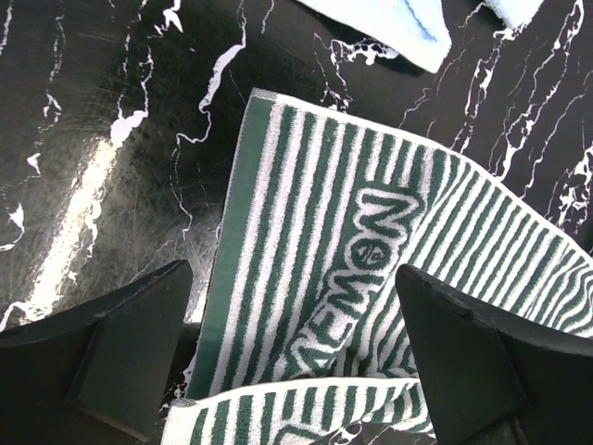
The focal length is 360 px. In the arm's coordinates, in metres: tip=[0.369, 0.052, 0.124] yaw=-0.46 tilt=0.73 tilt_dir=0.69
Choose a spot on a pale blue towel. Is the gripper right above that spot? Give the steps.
Pale blue towel: pixel (410, 27)
Where the gripper would land: (240, 220)
Error right in the picture ≈ 0.116 m
Error up in the picture ≈ 0.132 m
Picture right, in the arm's axes = (cos(yaw), sin(yaw)) = (cos(-0.46), sin(-0.46)) = (0.896, -0.444)
Picture up, in the arm's axes = (-sin(yaw), cos(yaw)) = (0.444, 0.896)
Move = error right × picture right + error up × picture up = 0.116 × (0.896, -0.444) + 0.132 × (0.444, 0.896) = (0.163, 0.067) m
Goal = tip + move = (0.369, 0.052) + (0.163, 0.067) = (0.532, 0.119) m
Distance to move = √(0.163² + 0.067²) = 0.176 m
Lined up (within 0.02 m)? 0.176 ≥ 0.02, so no
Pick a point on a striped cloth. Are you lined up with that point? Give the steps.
Striped cloth: pixel (340, 198)
Where the gripper would land: (240, 220)
Error right in the picture ≈ 0.076 m
Error up in the picture ≈ 0.013 m
Picture right, in the arm's axes = (cos(yaw), sin(yaw)) = (cos(-0.46), sin(-0.46)) = (0.896, -0.444)
Picture up, in the arm's axes = (-sin(yaw), cos(yaw)) = (0.444, 0.896)
Move = error right × picture right + error up × picture up = 0.076 × (0.896, -0.444) + 0.013 × (0.444, 0.896) = (0.074, -0.022) m
Goal = tip + move = (0.369, 0.052) + (0.074, -0.022) = (0.443, 0.030) m
Distance to move = √(0.074² + (-0.022)²) = 0.077 m
Lined up (within 0.02 m)? 0.077 ≥ 0.02, so no
